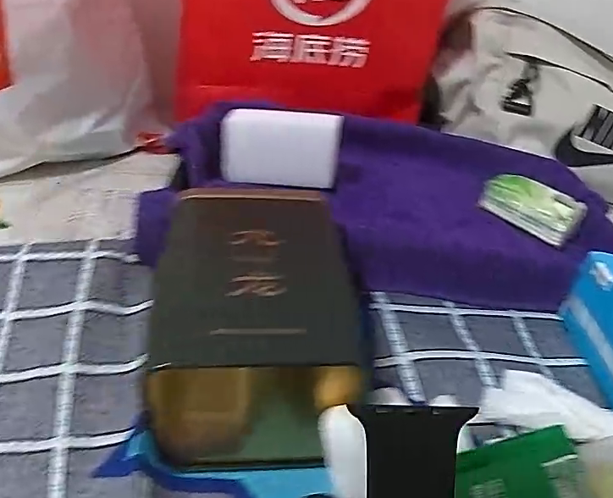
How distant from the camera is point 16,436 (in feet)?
0.638

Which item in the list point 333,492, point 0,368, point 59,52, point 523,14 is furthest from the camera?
point 523,14

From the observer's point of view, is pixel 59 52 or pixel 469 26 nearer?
pixel 59 52

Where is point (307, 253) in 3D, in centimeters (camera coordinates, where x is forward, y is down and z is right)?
(21.8, 0.2, 0.1)

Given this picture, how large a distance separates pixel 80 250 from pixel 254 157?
0.473ft

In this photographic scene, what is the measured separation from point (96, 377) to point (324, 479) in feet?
0.379

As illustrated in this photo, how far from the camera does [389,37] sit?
0.441 meters

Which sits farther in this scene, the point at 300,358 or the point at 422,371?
the point at 422,371

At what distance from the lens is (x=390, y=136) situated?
1.511 ft

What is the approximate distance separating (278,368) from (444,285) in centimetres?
16.0

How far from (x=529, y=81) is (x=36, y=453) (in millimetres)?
499

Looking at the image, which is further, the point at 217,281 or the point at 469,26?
the point at 469,26

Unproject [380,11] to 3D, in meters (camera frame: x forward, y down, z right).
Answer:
(0.426, -0.214, 0.053)

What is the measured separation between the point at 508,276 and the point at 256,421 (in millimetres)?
185

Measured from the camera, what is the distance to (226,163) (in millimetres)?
383

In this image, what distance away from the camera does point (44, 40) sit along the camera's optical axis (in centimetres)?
31.8

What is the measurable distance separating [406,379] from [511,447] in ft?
0.256

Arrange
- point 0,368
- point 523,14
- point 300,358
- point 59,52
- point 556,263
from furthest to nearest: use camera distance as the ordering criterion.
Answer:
point 523,14 > point 59,52 > point 556,263 > point 0,368 > point 300,358

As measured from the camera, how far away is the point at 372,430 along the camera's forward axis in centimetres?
12.2

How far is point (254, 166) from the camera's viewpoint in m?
0.382

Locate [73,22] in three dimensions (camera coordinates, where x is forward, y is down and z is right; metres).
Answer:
(0.325, -0.172, -0.170)

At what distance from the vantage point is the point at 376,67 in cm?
45.6

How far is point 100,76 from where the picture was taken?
1.239ft
